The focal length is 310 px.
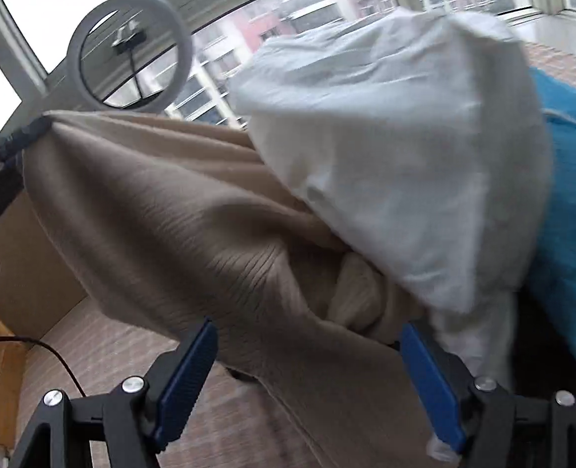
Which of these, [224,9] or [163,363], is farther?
[224,9]

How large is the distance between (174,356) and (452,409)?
81 mm

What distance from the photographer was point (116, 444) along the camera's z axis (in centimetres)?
4.7

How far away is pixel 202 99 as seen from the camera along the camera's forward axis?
24.70 inches

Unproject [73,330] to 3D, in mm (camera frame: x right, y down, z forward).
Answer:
(-502, 216, 554)

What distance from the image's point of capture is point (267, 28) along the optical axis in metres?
0.570

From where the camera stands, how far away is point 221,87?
2.049ft

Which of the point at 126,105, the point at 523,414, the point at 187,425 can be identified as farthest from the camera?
the point at 126,105

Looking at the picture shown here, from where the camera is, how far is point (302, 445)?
20.9 cm

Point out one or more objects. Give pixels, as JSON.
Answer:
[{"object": "wooden panel", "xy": [30, 278]}, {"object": "white garment", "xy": [407, 149]}, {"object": "sweater", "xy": [188, 229]}]

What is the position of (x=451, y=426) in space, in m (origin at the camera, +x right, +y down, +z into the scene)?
(0.041, 0.049, 0.058)

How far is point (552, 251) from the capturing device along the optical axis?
102 millimetres

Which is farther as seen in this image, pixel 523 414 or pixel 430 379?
pixel 430 379

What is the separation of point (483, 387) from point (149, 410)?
0.088 meters

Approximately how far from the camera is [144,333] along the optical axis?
1.357 ft

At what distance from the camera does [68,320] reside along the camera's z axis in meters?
0.598

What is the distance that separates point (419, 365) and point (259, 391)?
0.221 m

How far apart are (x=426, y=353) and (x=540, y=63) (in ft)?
2.311
